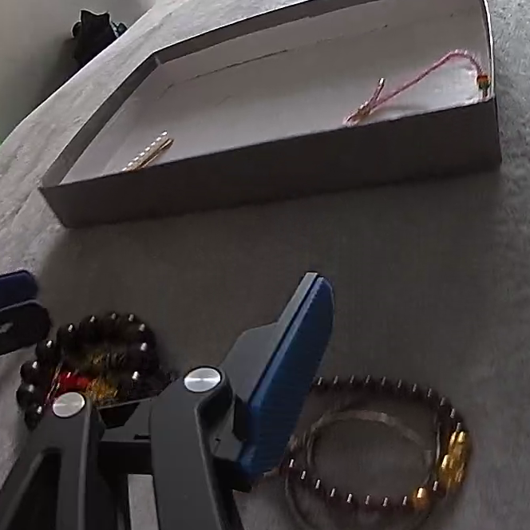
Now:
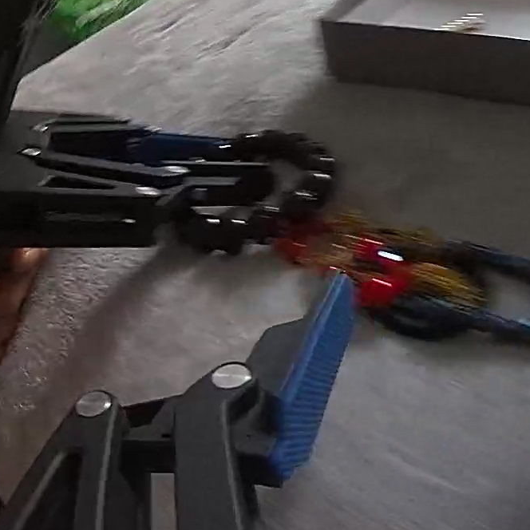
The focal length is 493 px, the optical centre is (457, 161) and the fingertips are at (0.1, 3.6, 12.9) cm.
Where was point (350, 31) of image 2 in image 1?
[63, 191]
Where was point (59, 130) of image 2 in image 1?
out of view
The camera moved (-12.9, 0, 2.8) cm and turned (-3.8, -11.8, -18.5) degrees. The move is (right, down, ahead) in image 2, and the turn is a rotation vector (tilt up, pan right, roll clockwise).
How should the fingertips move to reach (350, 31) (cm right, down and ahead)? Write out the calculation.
Same point in image 1: (63, 191)
Lens distortion: too large to triangulate
Estimated depth ≈ 24.2 cm
Right of the camera ≈ -5.5 cm
Down from the camera ≈ -6.6 cm
Offset = (right, down, depth) - fingertips = (-5.5, -6.6, 24.2) - (0.1, 3.6, 12.9) = (-5.6, -10.2, 11.3) cm
Between the fingers? no
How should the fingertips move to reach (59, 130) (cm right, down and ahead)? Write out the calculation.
Same point in image 1: out of view, so can't triangulate
Estimated depth ≈ 16.9 cm
Right of the camera ≈ -18.1 cm
Down from the camera ≈ -1.4 cm
Offset = (right, down, depth) - fingertips = (-18.1, -1.4, 16.9) - (0.1, 3.6, 12.9) = (-18.2, -5.0, 4.0) cm
Between the fingers? no
